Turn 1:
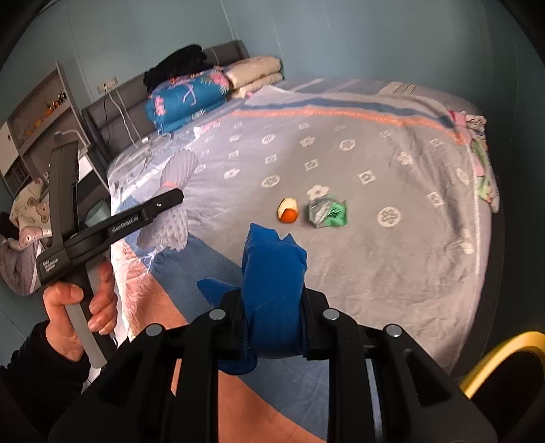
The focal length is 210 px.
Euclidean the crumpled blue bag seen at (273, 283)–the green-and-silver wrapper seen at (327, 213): 28 cm
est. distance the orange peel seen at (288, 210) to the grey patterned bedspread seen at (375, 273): 19 cm
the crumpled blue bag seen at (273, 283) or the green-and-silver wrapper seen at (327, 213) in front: the crumpled blue bag
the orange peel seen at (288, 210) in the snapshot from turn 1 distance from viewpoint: 38 cm
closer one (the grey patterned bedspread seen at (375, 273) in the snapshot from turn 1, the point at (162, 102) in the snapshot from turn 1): the grey patterned bedspread seen at (375, 273) in the snapshot from turn 1
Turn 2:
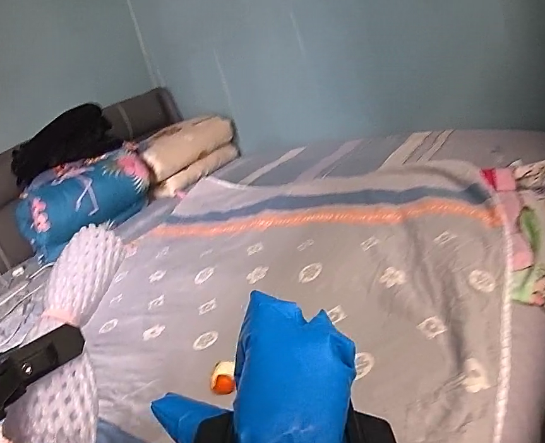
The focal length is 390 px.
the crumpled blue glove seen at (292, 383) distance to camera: 9 cm
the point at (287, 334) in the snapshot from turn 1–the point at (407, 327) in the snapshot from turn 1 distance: 22 cm
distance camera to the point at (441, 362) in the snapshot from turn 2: 42 cm
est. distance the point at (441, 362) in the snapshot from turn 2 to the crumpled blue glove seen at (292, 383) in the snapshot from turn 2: 41 cm
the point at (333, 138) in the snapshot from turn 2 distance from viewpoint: 197 cm
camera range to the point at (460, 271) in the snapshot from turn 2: 53 cm
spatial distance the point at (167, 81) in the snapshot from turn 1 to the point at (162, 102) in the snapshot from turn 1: 24 cm
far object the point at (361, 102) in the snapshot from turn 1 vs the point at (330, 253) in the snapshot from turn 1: the point at (361, 102) in the snapshot from turn 1
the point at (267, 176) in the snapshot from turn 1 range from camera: 54 cm
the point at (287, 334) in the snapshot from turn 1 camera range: 8 cm
